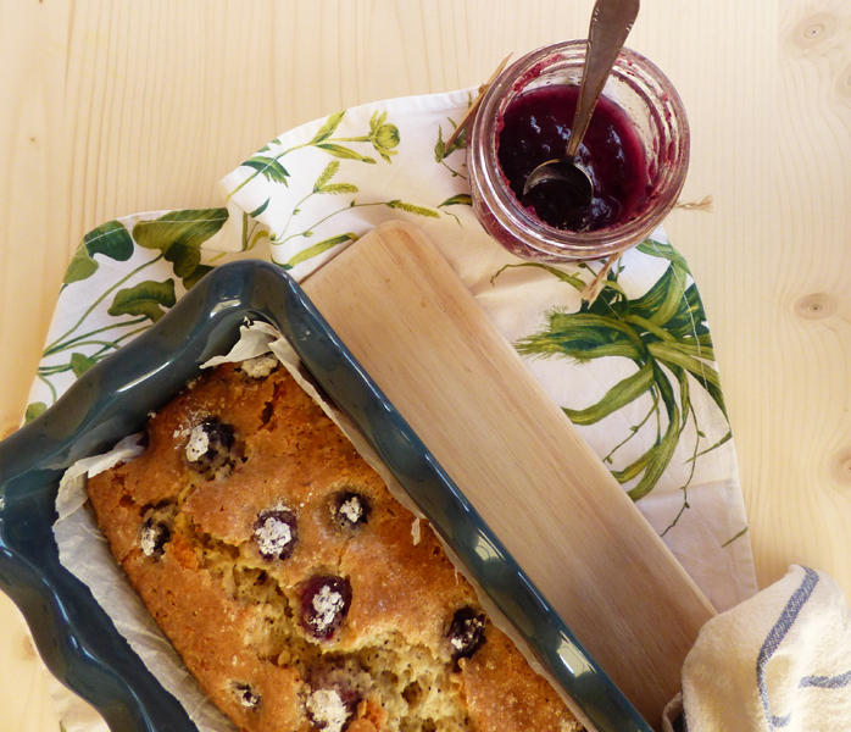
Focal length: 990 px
(1) I'm curious how wide the jar of berry jam located at [606, 153] is. I need it in centimeters. Format: JSON
Solution: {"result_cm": 7.6}
(2) I'm curious how wide the loaf cake is. I need it in centimeters. Format: JSON
Solution: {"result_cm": 9.4}
(3) what depth is the botanical print tea towel located at [534, 305] at
I need it in centimeters. Format: JSON
Solution: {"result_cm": 38.6}
(4) What distance is there between the botanical print tea towel located at [534, 305] and the loaf cake located at [304, 574]? I need it in centimeters. Format: JSON
Solution: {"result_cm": 13.4}
